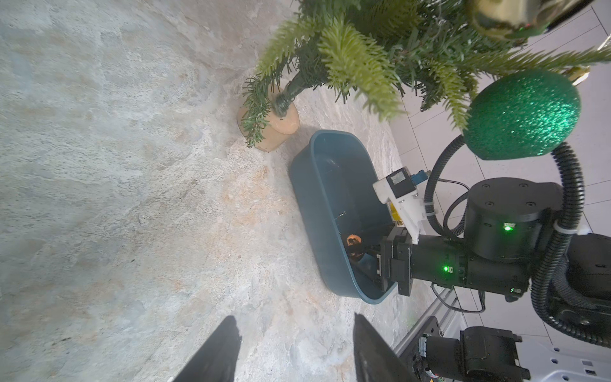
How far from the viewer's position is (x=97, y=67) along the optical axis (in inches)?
8.19

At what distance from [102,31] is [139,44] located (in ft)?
0.100

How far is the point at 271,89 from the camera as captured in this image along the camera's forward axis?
266mm

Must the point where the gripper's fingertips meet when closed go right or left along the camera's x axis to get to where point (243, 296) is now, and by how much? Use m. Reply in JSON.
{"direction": "left", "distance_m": 0.060}

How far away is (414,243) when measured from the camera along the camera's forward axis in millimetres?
275

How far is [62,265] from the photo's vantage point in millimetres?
158

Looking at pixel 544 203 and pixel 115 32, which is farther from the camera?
pixel 115 32

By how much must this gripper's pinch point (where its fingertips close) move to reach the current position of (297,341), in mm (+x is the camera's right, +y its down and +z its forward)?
(1, 113, 169)

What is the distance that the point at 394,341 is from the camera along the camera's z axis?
0.390 m

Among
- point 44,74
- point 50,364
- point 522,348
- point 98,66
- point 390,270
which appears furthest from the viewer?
point 522,348

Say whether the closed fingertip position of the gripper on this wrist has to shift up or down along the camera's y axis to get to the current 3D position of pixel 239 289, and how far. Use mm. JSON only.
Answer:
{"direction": "down", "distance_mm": 41}

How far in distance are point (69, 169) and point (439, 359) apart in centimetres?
58.7

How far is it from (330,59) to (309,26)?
1.61 inches

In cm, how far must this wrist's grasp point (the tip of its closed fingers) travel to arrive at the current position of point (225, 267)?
16.0

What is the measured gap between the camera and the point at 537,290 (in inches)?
7.92

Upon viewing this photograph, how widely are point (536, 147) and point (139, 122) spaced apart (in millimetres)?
341

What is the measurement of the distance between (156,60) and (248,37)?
0.178 meters

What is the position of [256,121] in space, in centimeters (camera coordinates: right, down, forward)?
(-4.8, -8.8, 25.3)

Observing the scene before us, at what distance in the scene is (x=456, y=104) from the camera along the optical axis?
14.7 centimetres

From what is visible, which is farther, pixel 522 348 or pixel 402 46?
pixel 522 348

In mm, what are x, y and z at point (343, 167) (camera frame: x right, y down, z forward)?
(92, -62, 423)

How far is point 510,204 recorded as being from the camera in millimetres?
200

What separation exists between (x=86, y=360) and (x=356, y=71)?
0.802 feet

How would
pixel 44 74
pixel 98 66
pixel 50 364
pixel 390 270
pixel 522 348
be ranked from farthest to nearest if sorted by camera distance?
pixel 522 348, pixel 390 270, pixel 98 66, pixel 44 74, pixel 50 364

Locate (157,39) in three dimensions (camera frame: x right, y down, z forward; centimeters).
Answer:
(-16.8, -18.2, 25.7)

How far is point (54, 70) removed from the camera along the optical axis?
0.612 feet

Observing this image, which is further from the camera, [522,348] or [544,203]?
[522,348]
